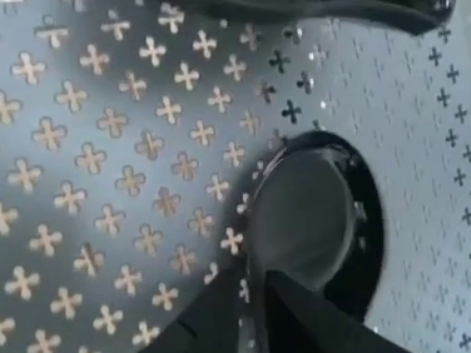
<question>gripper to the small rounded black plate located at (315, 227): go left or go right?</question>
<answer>Right, that's it.</answer>
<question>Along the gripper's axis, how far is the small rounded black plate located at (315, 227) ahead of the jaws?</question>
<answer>The small rounded black plate located at (315, 227) is 2.6 cm ahead.</answer>
